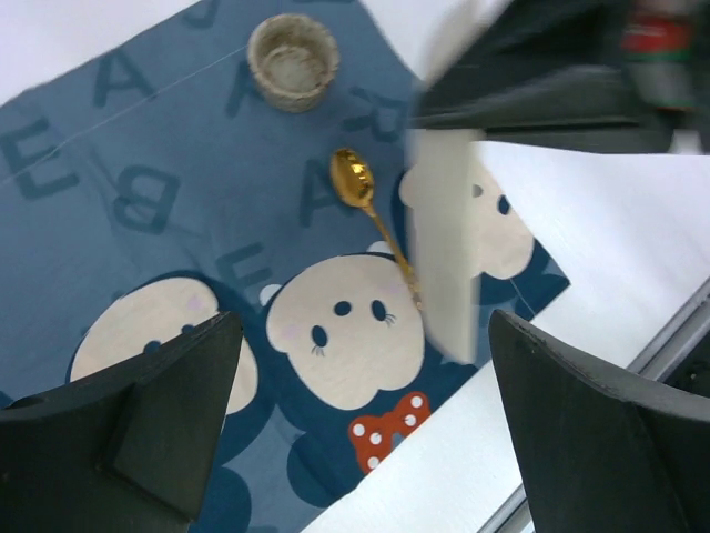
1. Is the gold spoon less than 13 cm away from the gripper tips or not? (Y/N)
N.
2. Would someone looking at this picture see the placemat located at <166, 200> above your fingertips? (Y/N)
Y.
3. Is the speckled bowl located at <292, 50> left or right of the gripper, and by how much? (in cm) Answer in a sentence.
Centering the tool tip on the speckled bowl calls for a sideways translation of 6.5 cm to the left.
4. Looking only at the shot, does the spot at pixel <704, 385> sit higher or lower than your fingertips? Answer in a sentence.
In the shot, the spot at pixel <704, 385> appears lower than the fingertips.
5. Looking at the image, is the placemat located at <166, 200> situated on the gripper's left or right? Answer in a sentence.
The placemat located at <166, 200> is positioned to the gripper's left.
